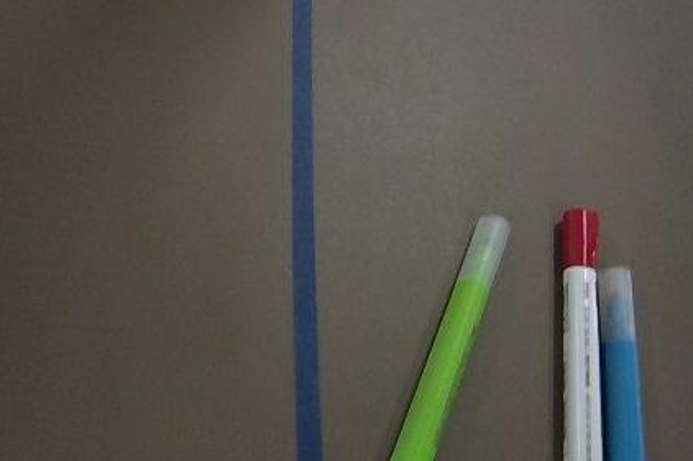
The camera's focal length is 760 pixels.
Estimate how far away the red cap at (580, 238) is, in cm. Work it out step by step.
True span: about 2.8 cm
Endpoints: (580, 209), (580, 264)
Span in the image = 264 - 209 = 55 px
Depth = focal length * true span / span in the image = 760 * 2.8 / 55 = 38.7 cm
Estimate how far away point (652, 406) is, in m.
0.34
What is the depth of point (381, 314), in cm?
33.2
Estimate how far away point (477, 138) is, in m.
0.39
